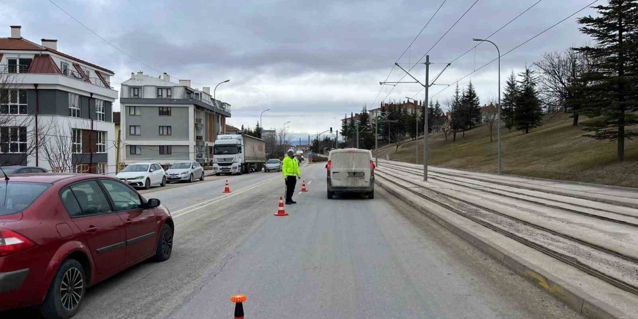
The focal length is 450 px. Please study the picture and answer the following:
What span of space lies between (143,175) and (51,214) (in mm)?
21559

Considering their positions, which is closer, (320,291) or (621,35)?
(320,291)

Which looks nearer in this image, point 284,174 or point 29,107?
point 284,174

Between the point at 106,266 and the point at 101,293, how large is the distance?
0.40m

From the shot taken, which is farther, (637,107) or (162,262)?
(637,107)

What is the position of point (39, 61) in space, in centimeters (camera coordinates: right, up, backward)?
(-2138, 748, -3469)

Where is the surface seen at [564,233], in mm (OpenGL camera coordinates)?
(5054, -1521, -9328)

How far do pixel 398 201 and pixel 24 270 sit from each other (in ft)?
46.5

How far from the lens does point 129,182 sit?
24234mm

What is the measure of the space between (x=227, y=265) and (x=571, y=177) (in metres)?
27.5

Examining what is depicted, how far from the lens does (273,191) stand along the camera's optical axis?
2153 centimetres

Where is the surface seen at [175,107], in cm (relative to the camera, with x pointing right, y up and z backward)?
(-2043, 740, -6450)

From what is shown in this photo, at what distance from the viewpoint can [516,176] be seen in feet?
109

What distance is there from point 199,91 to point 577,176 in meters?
59.3

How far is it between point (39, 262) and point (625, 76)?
31.4 m

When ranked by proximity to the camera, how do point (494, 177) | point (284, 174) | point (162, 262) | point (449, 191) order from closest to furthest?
point (162, 262), point (284, 174), point (449, 191), point (494, 177)

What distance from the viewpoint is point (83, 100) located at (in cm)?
3812

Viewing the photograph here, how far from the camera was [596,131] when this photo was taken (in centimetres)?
2944

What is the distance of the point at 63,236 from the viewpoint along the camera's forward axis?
14.6ft

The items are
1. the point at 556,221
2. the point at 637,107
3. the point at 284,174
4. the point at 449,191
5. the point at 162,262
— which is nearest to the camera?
the point at 162,262

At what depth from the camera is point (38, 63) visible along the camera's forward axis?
34656mm

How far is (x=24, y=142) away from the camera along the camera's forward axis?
1015 inches

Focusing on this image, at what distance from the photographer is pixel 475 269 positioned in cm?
665
